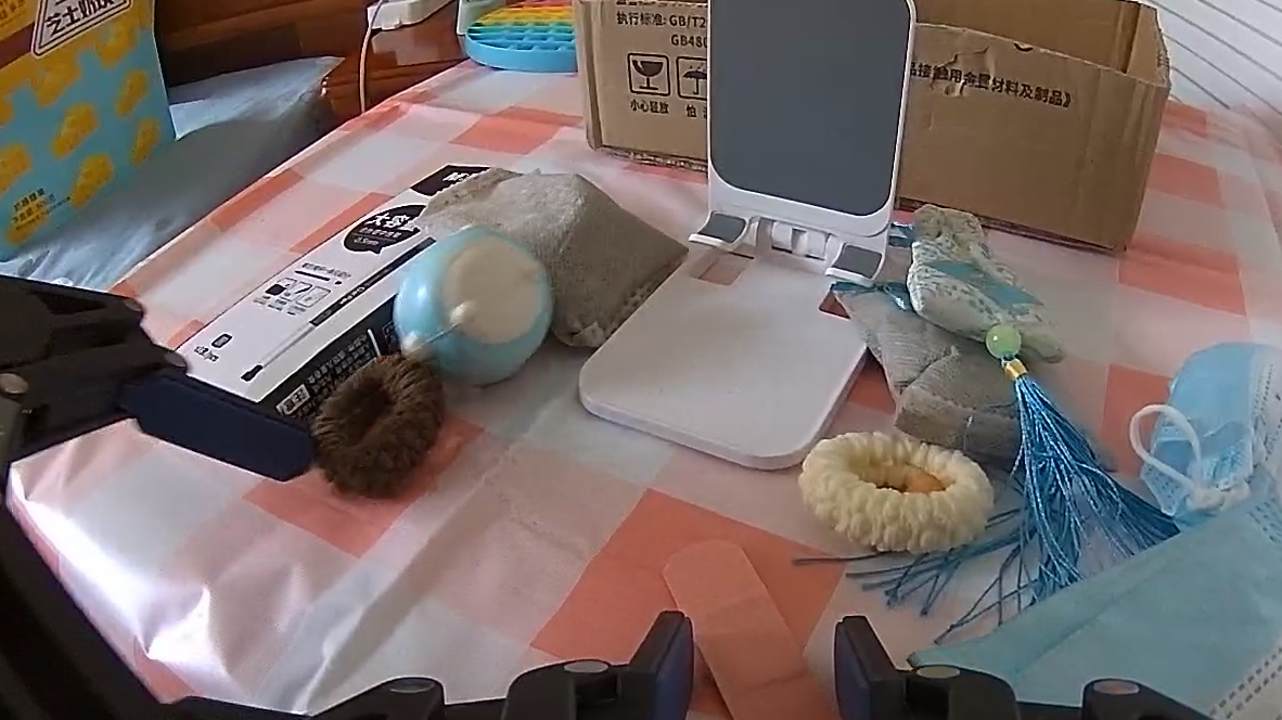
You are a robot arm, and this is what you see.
Which side border of the image, left or right, has more space between it and the brown scrunchie at pixel (380, 422)?

Right

After a left-right flip of the picture, where would the brown scrunchie at pixel (380, 422) sit relative to the cream scrunchie at pixel (892, 510): left or right?

Right

After a quarter turn to the left, which edge would the cream scrunchie at pixel (892, 510) be closer to, the top or bottom?

Top

